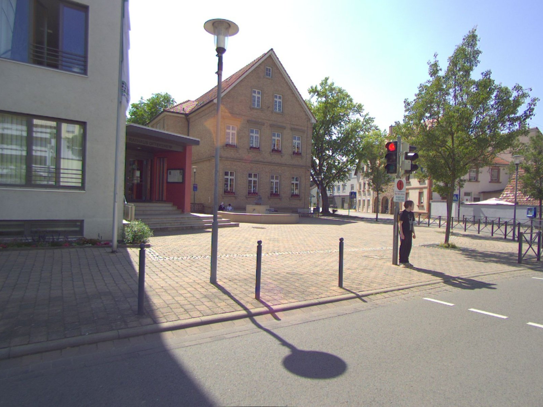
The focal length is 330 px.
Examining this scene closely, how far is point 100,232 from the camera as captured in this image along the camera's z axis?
995 cm

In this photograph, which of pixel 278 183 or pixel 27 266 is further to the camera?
pixel 278 183

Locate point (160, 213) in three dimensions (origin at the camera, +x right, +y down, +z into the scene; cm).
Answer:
(-503, 45, 1486)

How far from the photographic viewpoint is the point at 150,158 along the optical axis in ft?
61.8

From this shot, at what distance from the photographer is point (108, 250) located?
8078mm

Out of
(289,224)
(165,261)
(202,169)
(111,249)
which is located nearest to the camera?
(165,261)

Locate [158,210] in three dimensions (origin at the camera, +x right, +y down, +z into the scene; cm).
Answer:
(-569, 31, 1668)

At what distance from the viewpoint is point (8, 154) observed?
29.5 ft

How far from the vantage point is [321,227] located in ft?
61.6

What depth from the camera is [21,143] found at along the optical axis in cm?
918

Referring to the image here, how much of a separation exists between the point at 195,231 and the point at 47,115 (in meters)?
6.34

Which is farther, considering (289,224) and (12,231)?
(289,224)

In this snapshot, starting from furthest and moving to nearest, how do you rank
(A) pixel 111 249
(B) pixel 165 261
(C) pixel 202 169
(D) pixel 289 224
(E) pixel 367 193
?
(E) pixel 367 193, (C) pixel 202 169, (D) pixel 289 224, (A) pixel 111 249, (B) pixel 165 261

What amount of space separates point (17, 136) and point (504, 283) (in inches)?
495

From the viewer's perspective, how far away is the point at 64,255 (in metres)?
7.29

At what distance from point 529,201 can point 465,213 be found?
18.7 ft

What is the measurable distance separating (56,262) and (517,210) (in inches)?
1462

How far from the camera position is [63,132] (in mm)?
9723

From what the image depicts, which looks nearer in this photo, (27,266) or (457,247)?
(27,266)

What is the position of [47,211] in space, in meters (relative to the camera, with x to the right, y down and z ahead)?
(-6.31, 0.21, 9.17)

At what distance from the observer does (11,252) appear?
7.24 metres

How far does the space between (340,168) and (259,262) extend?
3533cm

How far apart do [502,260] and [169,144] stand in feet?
47.8
